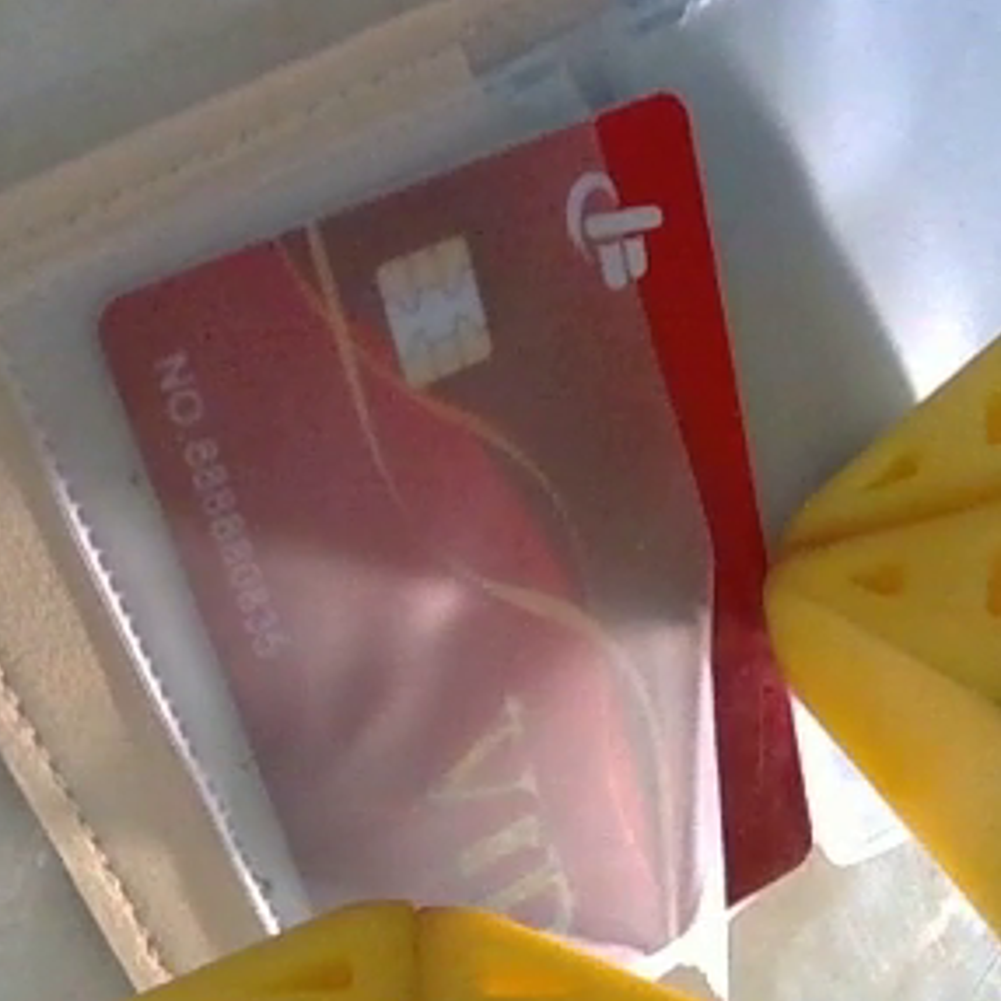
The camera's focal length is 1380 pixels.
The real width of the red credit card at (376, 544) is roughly 2 inches.
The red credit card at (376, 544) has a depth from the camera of 5 inches.
